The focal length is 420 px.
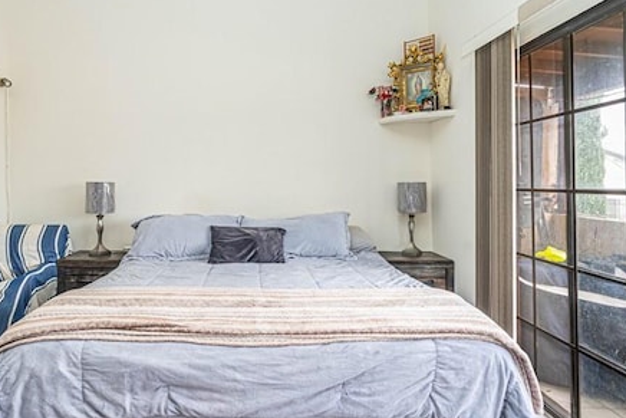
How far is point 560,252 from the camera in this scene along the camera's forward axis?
236 cm

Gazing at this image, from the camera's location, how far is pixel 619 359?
2037 millimetres

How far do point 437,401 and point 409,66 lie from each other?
259 cm

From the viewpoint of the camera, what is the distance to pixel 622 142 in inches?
79.1

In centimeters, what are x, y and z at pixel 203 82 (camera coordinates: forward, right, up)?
(334, -93, 105)

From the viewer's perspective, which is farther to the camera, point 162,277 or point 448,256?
point 448,256

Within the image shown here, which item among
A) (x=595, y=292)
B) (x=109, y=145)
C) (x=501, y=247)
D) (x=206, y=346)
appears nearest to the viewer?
(x=206, y=346)

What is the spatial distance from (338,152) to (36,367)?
2682 mm

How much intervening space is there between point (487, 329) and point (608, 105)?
1240 millimetres

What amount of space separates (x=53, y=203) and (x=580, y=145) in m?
3.63

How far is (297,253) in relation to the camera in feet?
9.63

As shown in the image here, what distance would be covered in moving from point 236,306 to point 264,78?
2269 millimetres

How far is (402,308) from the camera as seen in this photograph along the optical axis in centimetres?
175

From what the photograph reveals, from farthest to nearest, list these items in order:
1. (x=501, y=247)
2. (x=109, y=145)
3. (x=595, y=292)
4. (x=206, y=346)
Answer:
(x=109, y=145) → (x=501, y=247) → (x=595, y=292) → (x=206, y=346)

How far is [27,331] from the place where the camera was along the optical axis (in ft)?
4.40

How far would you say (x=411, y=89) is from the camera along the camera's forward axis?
337cm

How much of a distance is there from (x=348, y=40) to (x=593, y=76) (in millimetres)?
1853

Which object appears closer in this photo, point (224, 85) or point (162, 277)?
point (162, 277)

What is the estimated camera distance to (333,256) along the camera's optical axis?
115 inches

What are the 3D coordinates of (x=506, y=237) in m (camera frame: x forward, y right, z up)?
(2.51, 1.06, -0.16)

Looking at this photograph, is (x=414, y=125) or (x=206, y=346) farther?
(x=414, y=125)

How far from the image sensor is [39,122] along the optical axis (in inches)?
126

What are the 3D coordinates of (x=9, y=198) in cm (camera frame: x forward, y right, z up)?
(319, -257, 8)
